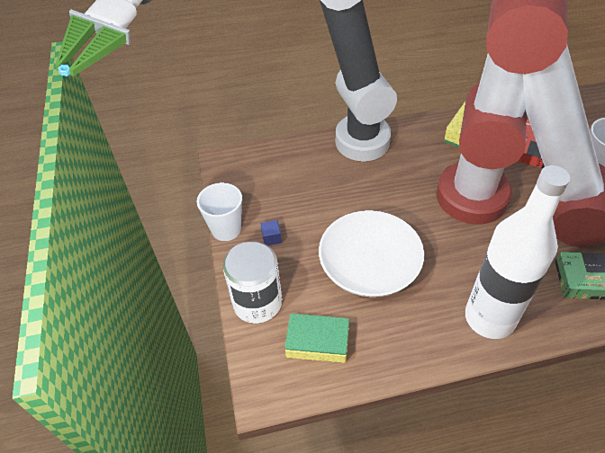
The camera is separated from the bottle seen at 517,260 by 25.6 in.
How much farther pixel 485,181 is than the can seen at 253,281 from the camera: 5.3 in.
The box seen at 590,276 lies at roughly 32.3 in from the camera.
As the crow flies, the can seen at 253,281 to pixel 576,131 is 19.3 in.
Going straight from the bottle seen at 517,260 to the bowl seen at 371,253 covers 11.0 in.
Measured from the camera, pixel 401,249 sits behind pixel 576,131 by 5.0 in.
